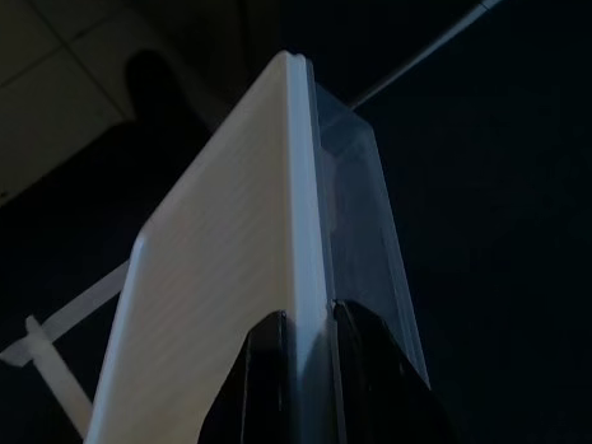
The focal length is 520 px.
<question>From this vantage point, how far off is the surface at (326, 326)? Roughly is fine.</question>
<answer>~0.11 meters</answer>
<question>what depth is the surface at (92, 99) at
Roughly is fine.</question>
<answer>~0.79 meters</answer>
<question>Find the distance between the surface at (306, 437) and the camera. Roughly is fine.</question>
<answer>~0.09 meters</answer>
